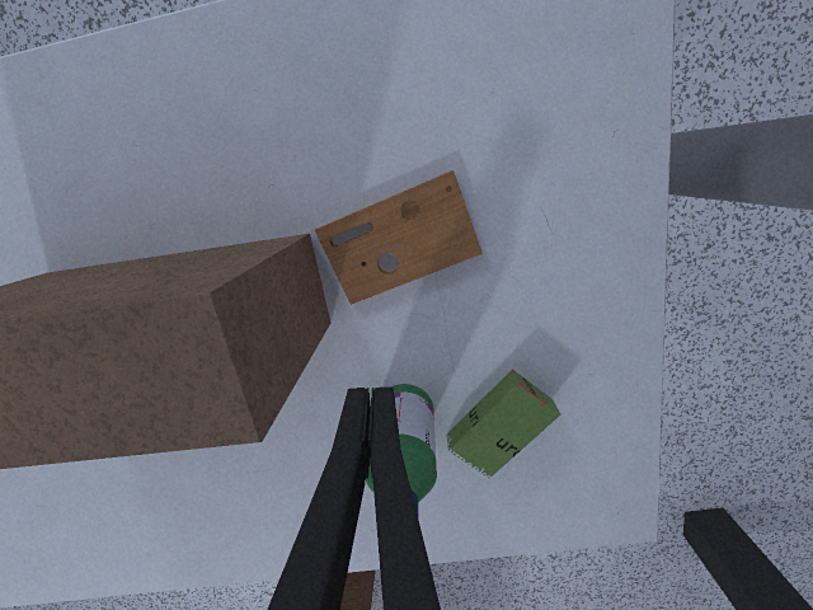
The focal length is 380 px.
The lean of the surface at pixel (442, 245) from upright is 90°.
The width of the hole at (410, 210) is 16mm.
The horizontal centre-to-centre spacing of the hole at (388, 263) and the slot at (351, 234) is 40mm.
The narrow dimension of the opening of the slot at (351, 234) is 8mm.
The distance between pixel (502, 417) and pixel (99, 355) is 309mm.
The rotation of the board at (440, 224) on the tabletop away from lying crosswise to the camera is 22°.
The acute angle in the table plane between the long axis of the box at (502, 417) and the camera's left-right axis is 52°.
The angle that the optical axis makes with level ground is 70°.
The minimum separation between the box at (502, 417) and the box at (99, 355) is 166mm.
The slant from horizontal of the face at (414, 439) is 90°.
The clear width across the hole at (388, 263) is 19mm.
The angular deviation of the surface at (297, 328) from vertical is 0°.
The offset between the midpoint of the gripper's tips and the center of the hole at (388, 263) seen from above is 14mm.
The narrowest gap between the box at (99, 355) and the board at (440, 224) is 7mm.
